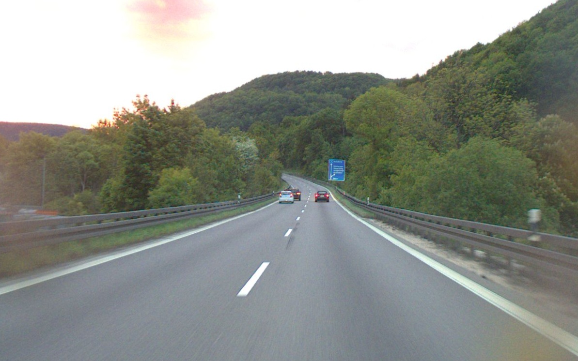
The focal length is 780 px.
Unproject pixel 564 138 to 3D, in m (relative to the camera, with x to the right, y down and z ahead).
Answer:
(23.26, -3.44, 64.97)

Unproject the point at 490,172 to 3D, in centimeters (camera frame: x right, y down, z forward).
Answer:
(1571, -63, 6039)

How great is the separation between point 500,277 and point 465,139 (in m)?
63.0

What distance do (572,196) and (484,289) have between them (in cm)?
5717

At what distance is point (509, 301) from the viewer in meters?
11.7

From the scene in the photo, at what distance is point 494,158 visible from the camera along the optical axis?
198 feet

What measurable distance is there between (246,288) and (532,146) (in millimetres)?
58373

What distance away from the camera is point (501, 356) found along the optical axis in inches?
300

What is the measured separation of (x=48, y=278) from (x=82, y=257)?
4502mm

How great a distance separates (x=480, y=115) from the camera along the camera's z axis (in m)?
73.5

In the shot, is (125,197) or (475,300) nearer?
(475,300)

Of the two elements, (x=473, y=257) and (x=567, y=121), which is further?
(x=567, y=121)

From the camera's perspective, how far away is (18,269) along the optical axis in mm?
15392

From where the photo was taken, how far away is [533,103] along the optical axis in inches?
2958

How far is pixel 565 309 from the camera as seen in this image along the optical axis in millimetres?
10903

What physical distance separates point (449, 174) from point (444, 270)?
151 feet

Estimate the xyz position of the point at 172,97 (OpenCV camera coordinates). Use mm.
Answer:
(-11012, -7498, 75258)

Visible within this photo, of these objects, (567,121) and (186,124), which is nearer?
(567,121)

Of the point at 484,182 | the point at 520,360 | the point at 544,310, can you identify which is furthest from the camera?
the point at 484,182

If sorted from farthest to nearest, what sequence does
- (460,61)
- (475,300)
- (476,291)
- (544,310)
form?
(460,61)
(476,291)
(475,300)
(544,310)

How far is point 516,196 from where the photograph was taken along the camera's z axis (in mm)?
60449

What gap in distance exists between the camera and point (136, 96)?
76.3m

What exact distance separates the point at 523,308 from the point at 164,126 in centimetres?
6314
